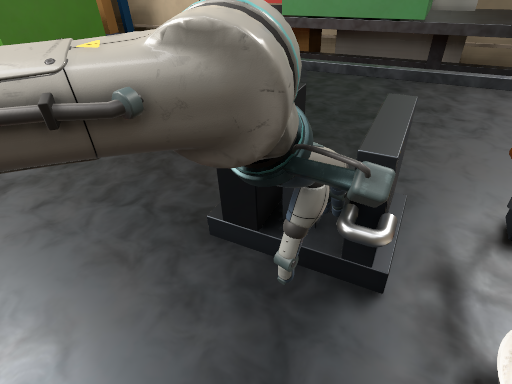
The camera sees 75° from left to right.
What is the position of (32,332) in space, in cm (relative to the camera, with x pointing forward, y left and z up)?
(40.7, 27.4, -17.2)

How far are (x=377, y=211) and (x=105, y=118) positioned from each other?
12.03 inches

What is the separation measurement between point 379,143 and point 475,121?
0.660 metres

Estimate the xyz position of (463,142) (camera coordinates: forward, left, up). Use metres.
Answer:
(0.750, -0.469, 0.112)

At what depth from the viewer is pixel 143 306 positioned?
16.95 inches

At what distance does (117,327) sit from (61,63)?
359 millimetres

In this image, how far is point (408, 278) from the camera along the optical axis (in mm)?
450

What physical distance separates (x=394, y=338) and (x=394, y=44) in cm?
244.5

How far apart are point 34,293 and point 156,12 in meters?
4.264

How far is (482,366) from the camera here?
0.353 m

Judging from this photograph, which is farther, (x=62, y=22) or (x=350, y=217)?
(x=62, y=22)

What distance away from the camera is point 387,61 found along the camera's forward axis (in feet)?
6.934

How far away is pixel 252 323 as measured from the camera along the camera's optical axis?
1.328 feet

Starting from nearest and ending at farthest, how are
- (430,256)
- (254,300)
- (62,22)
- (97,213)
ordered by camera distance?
(254,300)
(430,256)
(97,213)
(62,22)

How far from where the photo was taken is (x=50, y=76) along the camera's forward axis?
0.136 meters

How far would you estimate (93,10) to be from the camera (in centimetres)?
289.0

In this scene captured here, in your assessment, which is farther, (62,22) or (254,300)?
(62,22)

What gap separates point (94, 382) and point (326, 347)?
10.06 inches

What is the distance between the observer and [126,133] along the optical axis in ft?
0.497

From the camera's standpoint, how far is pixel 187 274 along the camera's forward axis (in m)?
0.471

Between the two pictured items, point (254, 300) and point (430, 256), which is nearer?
point (254, 300)

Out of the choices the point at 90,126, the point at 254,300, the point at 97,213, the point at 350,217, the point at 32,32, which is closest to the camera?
the point at 90,126

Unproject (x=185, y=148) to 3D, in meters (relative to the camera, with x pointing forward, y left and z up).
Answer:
(0.173, 0.037, 0.023)
